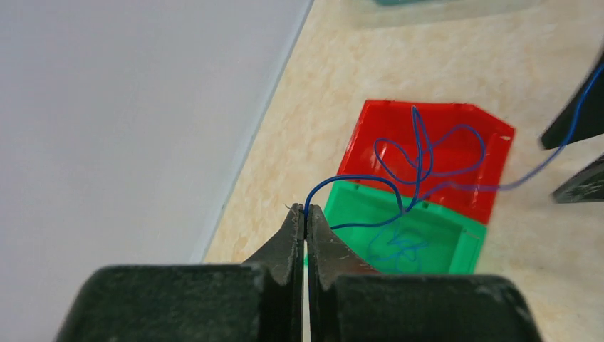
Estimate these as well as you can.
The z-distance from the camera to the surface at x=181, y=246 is 613 mm.
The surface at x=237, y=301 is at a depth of 31 mm.
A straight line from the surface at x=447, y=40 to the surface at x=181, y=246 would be 605 mm long.
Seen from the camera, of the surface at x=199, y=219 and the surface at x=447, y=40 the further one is the surface at x=199, y=219.
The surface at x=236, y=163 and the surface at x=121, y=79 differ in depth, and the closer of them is the surface at x=121, y=79.
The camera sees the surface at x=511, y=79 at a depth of 403 mm.
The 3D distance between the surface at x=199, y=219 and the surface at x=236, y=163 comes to 137 mm.
